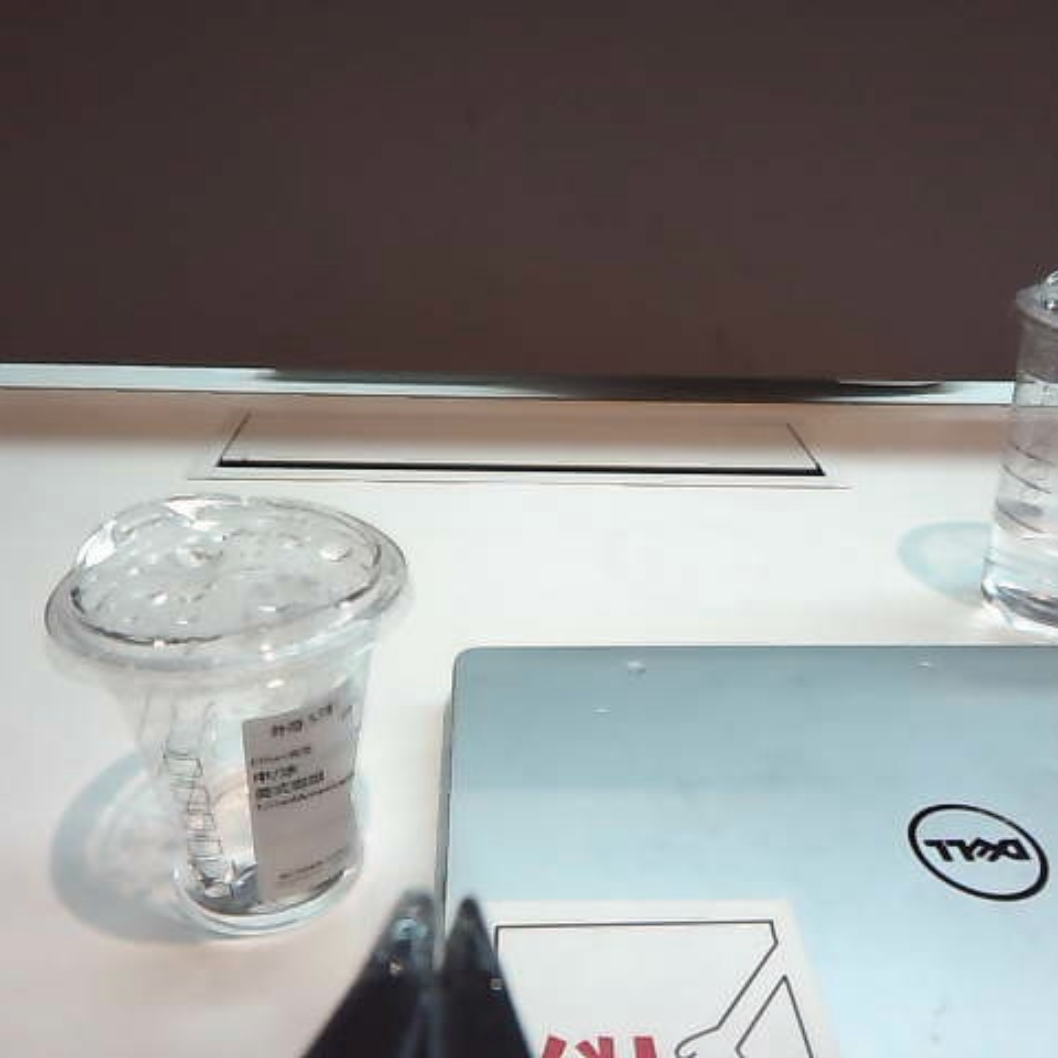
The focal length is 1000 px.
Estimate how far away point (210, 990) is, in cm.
27.9
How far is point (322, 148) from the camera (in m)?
0.646
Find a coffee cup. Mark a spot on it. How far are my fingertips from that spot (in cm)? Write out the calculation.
Where the fingertips would meet: at (443, 932), depth ≈ 9.5 cm
Coffee cup: at (236, 704), depth ≈ 24.8 cm
Ahead = object depth − fingertip depth = 24.8 − 9.5 = 15.3 cm
Right of the fingertips ≈ -6.6 cm
Down from the fingertips ≈ 0.5 cm
Distance = √(ahead² + right² + down²) = √(15.3² + (-6.6)² + 0.5²) = 16.7 cm
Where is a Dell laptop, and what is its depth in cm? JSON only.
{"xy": [854, 829], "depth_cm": 31.5}
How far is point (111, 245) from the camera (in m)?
0.672
